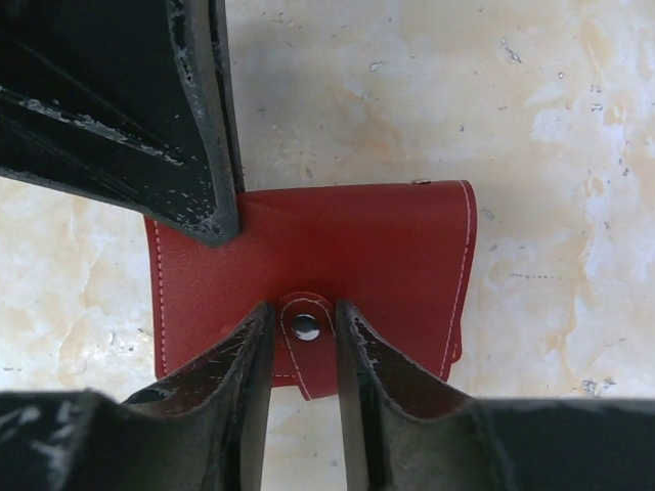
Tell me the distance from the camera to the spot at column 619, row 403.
Roughly 34 millimeters
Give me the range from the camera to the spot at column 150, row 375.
Roughly 170 millimeters
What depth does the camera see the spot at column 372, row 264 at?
Roughly 144 millimeters
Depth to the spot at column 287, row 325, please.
Roughly 146 millimeters
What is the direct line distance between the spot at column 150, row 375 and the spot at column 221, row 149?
Roughly 107 millimeters
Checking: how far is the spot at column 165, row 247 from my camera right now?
Roughly 138 millimeters
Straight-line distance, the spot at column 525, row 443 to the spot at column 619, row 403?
Roughly 9 millimeters
